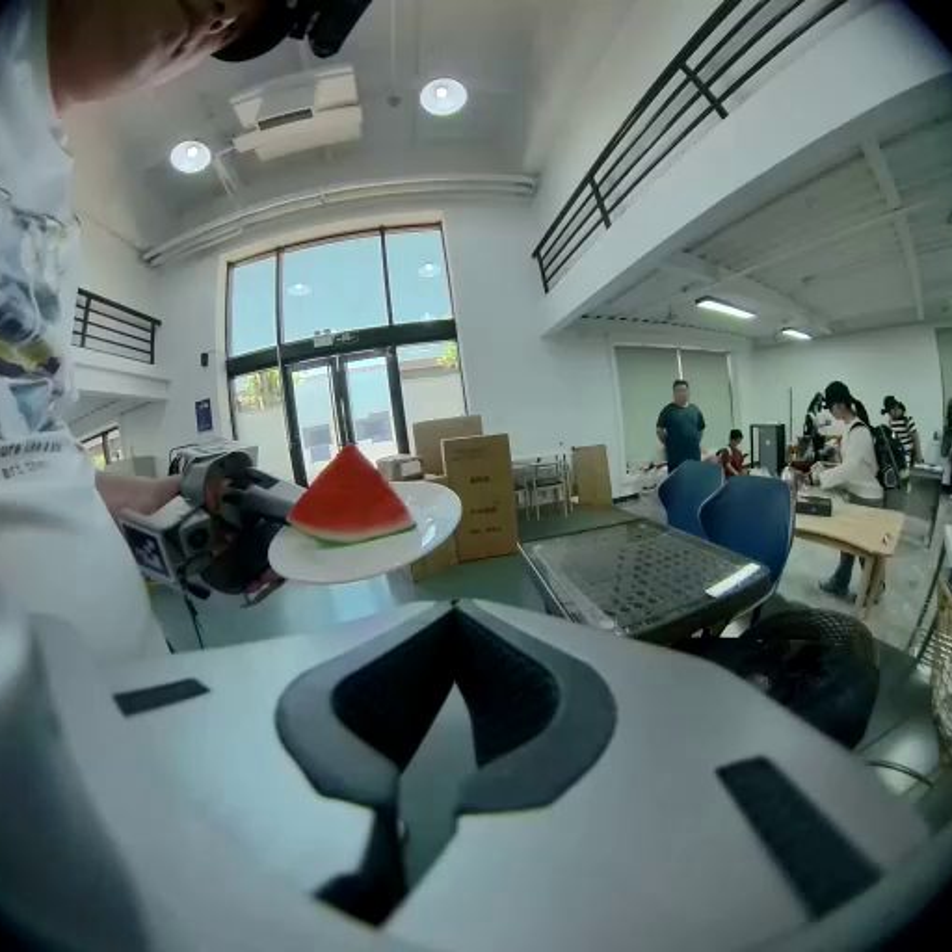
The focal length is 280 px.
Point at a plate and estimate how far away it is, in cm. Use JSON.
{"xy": [424, 519], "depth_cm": 21.3}
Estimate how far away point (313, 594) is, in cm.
219.0
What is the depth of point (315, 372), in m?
3.794
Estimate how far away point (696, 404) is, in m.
4.411
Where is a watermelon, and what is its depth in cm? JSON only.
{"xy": [352, 499], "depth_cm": 19.7}
